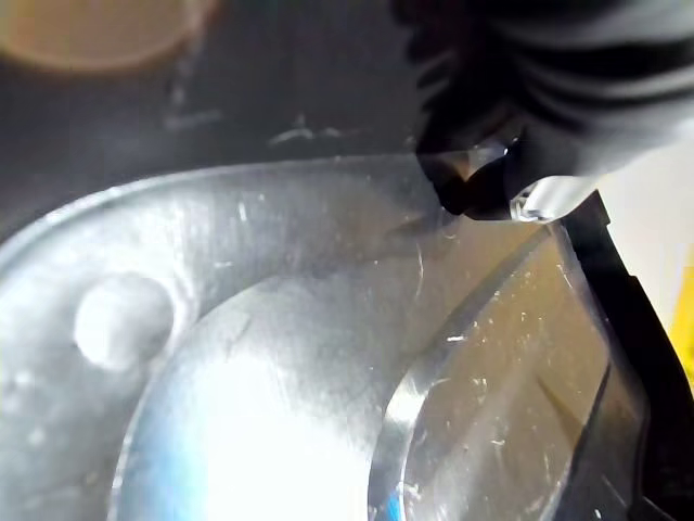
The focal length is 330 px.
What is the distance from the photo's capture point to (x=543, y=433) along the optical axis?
0.111 meters

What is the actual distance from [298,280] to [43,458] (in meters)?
0.050

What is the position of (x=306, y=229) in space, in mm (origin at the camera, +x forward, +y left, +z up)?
(74, 11, 9)

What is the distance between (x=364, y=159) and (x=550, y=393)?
106mm

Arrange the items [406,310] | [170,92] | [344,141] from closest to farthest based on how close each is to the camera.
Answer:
[170,92], [344,141], [406,310]

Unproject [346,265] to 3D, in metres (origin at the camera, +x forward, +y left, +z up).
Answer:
(0.083, 0.002, 0.001)

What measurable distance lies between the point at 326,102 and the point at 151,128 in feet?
0.095

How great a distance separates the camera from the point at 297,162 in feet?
0.232

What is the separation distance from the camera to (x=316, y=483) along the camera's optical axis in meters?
0.069

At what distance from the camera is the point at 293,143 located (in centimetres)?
6.5

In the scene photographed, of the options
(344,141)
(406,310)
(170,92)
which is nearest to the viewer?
(170,92)

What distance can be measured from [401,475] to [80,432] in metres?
0.067

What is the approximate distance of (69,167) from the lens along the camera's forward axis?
4.7cm

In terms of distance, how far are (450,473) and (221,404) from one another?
0.064 meters

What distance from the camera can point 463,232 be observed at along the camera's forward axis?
0.102 meters

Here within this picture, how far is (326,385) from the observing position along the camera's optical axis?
7.6 cm

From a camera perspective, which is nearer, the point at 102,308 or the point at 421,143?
the point at 102,308

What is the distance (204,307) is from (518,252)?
10.5cm

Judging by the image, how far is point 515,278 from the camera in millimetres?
116

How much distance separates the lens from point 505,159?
0.070 meters

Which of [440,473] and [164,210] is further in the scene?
[440,473]

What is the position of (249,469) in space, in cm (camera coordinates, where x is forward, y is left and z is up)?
(6.3, 2.0, -3.9)

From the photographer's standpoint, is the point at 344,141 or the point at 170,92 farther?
the point at 344,141
